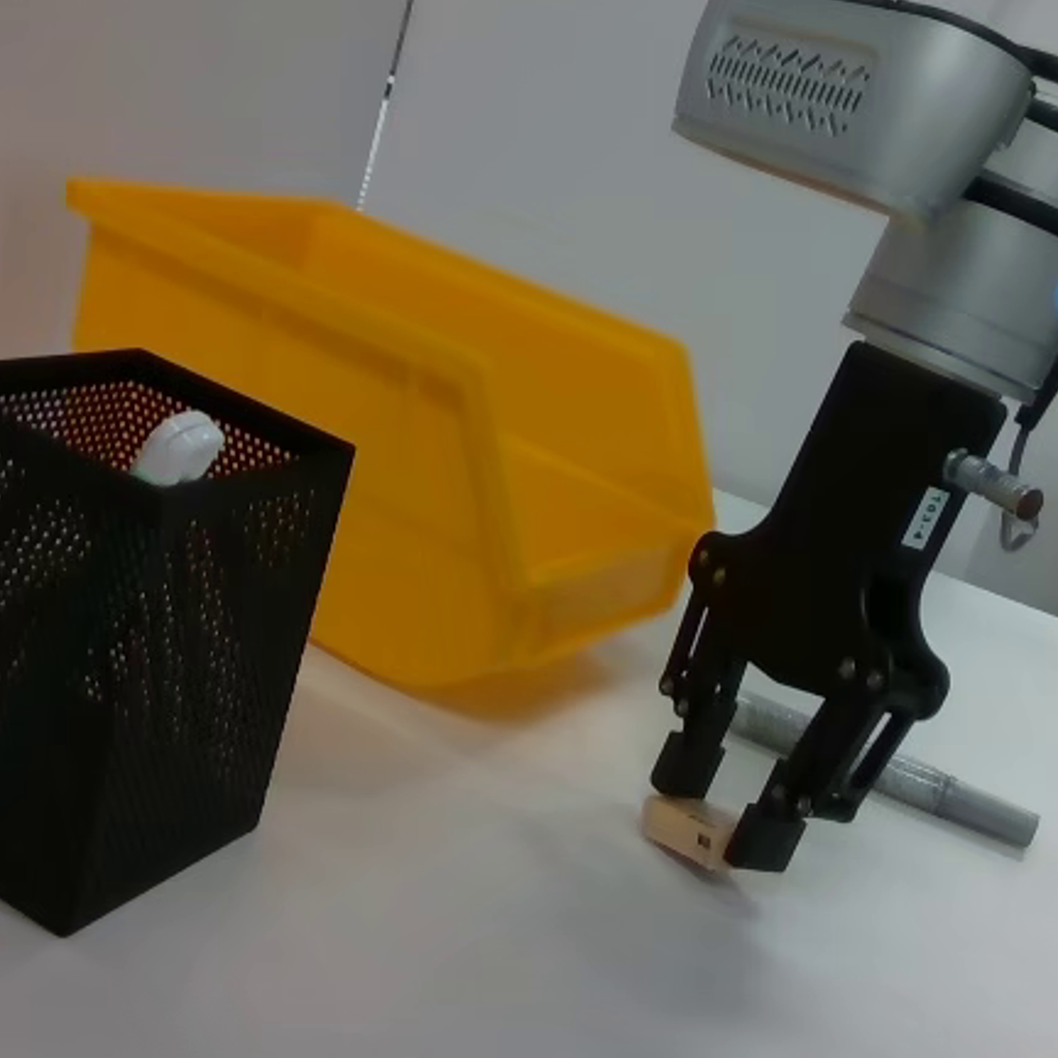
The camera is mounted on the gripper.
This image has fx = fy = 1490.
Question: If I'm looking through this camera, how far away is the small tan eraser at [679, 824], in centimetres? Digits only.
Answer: 44.4

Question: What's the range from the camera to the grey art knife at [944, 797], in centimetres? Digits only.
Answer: 52.3

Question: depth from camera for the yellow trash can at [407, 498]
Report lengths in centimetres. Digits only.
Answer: 47.4

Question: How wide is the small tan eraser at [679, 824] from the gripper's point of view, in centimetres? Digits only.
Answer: 1.7

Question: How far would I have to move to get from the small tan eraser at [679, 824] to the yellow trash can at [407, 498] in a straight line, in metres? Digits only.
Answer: 0.131

